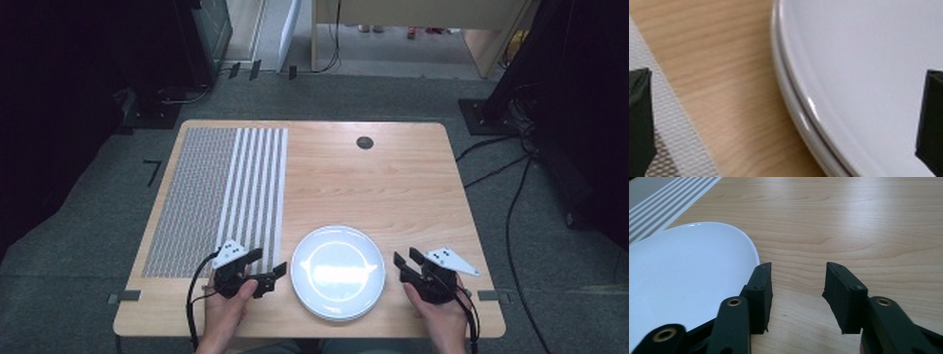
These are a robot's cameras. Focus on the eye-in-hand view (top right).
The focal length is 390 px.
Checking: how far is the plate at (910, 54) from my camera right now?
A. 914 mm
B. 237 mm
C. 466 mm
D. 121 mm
B

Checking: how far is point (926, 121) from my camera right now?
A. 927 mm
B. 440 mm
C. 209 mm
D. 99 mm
D

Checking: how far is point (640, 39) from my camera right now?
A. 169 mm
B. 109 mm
A

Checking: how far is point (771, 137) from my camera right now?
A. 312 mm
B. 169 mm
B

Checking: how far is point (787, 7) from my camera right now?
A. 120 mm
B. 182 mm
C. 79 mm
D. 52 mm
B

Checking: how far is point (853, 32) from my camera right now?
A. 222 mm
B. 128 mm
A

